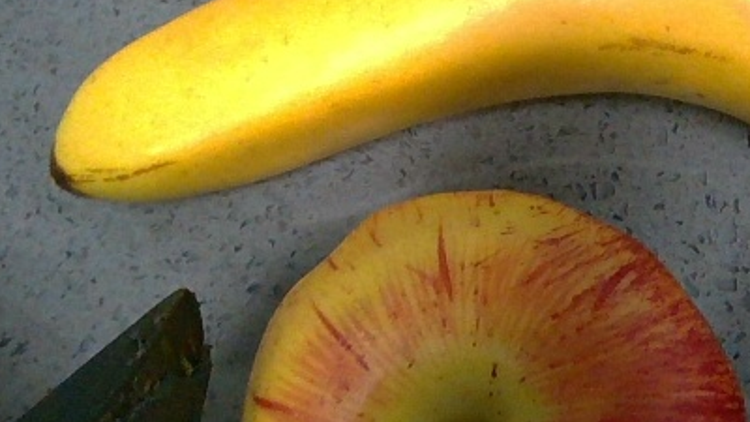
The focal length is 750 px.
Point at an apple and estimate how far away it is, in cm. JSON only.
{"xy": [495, 402], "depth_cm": 8.7}
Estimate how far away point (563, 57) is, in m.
0.140
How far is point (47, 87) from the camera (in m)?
0.190
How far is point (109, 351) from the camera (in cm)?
8.3
